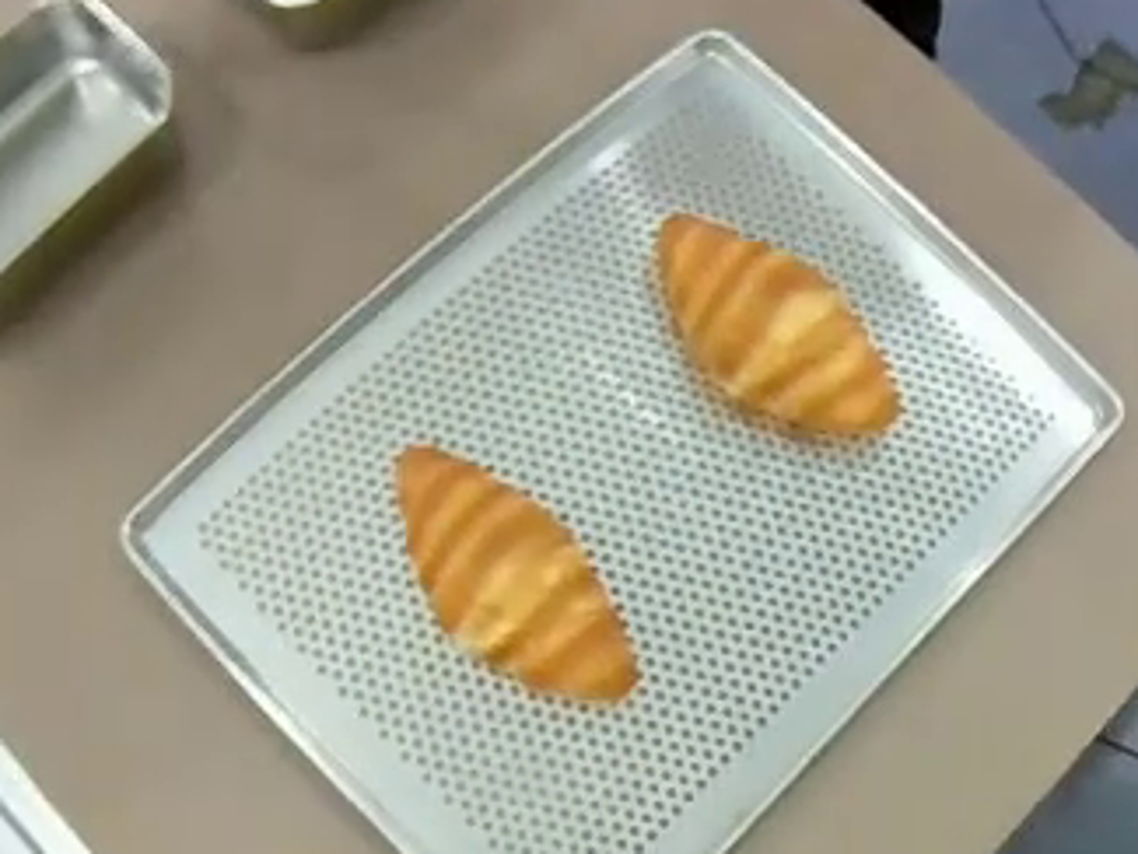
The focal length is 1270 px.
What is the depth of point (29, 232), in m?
0.516
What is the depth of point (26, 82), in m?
0.568
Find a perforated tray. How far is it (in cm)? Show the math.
Pixel: (814, 582)
Opposite edges: (394, 277), (853, 713)
Apparent size = √((853 − 394)² + (713 − 277)²) = 633 px
Physical size ≈ 31.1 cm
Depth = focal length × physical size / apparent size = 1270 × 31.1 / 633 = 62.4 cm
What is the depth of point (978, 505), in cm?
62.4
